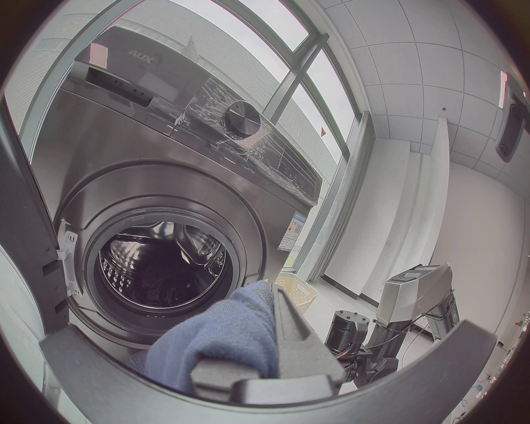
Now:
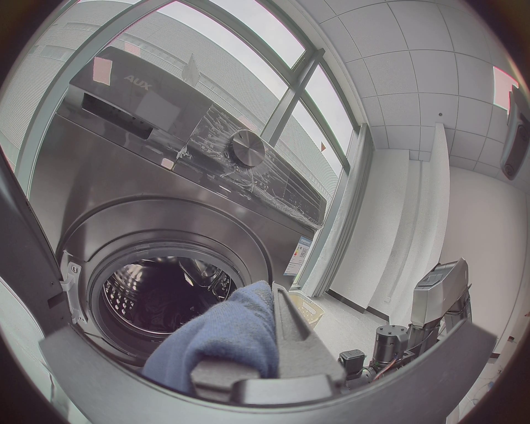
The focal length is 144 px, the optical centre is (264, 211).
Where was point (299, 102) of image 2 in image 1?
[300, 85]
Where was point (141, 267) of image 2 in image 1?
[138, 246]
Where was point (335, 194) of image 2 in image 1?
[333, 181]
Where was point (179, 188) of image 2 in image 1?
[176, 153]
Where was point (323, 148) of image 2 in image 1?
[323, 133]
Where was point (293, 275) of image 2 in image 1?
[287, 251]
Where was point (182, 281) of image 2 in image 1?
[179, 258]
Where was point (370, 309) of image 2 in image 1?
[363, 296]
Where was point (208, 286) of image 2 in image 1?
[204, 264]
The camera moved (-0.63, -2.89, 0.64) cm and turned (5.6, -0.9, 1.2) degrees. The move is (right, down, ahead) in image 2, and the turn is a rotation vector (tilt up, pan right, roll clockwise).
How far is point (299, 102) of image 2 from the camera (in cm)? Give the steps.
Match in image 1: (300, 85)
Lens distortion: too large to triangulate
Depth ≈ 122.1 cm
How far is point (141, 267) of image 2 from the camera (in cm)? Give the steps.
Match in image 1: (138, 246)
Lens distortion: too large to triangulate
Depth ≈ 37.7 cm
